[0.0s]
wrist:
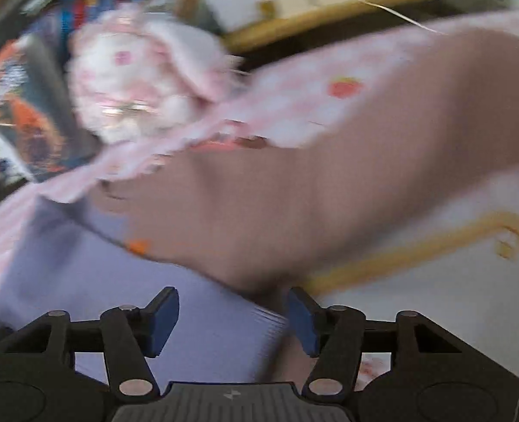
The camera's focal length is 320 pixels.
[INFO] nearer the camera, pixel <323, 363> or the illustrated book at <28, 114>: Pixel <323, 363>.
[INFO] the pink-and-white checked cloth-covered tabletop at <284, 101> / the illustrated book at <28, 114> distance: 0.38m.
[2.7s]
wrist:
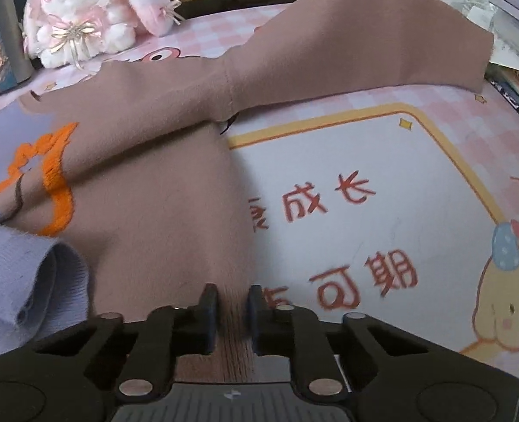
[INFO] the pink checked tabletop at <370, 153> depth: 0.22m.
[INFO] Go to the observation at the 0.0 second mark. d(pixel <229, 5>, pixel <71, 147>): 0.31m.
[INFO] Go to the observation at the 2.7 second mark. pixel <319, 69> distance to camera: 0.25m.
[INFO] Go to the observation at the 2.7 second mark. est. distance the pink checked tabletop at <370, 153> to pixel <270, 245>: 0.10m.
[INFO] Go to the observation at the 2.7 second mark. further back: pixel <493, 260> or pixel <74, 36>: Pixel <74, 36>.
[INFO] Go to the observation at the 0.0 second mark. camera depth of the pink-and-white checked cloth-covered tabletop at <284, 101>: 0.34m.
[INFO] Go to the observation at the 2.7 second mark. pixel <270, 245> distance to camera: 0.19m.
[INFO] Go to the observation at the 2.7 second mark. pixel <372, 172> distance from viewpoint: 0.21m.
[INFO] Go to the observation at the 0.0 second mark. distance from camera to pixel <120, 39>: 0.31m.
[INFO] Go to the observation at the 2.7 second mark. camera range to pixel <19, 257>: 0.13m.
